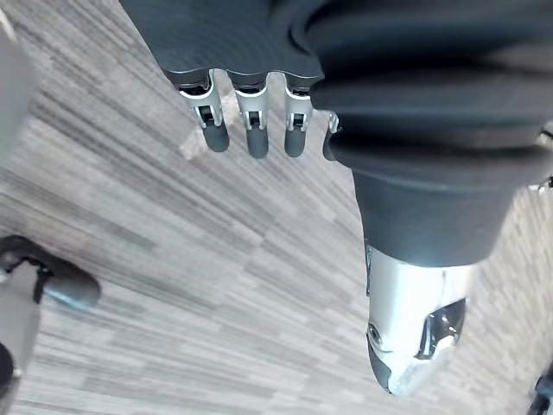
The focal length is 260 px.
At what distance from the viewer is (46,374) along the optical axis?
0.531 meters

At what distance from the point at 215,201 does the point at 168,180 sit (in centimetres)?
11.1

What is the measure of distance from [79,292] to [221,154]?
40.2 centimetres

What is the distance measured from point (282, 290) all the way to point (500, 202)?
72.9 cm

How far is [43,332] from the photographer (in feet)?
1.682

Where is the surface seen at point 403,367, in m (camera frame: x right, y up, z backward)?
(0.072, -0.092, -0.159)

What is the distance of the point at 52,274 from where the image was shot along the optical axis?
1.574 feet

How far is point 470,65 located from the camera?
63mm

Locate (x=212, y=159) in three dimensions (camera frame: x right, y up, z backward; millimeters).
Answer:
(-163, 128, -589)

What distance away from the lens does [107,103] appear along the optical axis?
470 mm

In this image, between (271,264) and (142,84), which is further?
(271,264)

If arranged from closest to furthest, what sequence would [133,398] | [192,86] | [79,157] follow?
[192,86]
[79,157]
[133,398]

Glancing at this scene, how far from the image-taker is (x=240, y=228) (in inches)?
26.20

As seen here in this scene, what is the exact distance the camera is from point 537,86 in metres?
0.068

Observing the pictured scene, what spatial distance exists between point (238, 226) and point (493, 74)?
62.4 centimetres

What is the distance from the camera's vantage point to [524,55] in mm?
64

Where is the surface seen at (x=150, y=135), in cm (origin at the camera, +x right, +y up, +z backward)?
(-26.6, 16.0, -51.6)

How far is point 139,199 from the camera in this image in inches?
21.13

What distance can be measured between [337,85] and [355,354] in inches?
45.19

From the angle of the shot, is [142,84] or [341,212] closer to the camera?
[142,84]

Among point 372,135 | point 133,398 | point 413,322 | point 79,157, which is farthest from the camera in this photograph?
point 133,398

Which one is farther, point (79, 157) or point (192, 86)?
point (79, 157)

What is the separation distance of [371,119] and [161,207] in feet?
1.873
